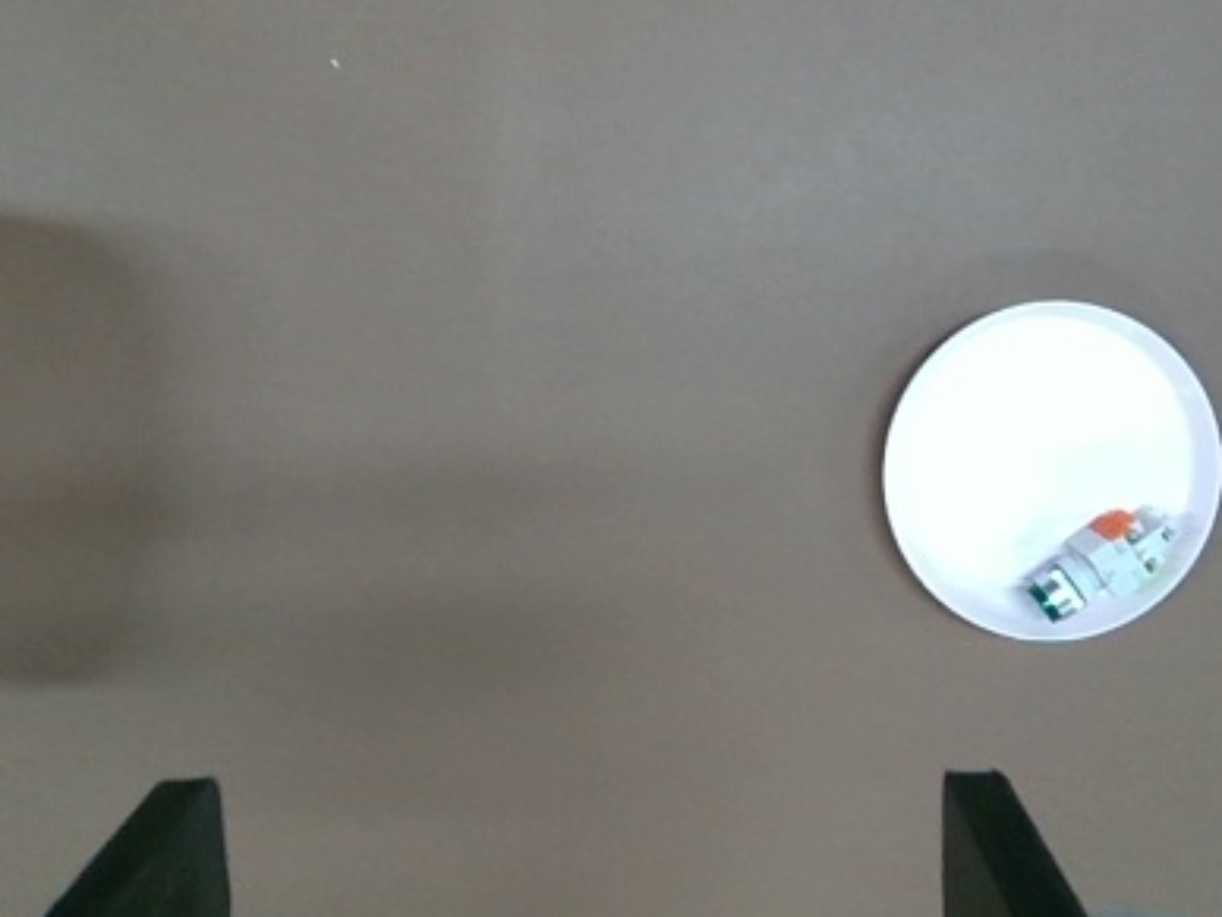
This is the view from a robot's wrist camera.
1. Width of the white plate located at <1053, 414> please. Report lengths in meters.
0.183 m.
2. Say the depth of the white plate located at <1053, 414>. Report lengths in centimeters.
66.1 cm.
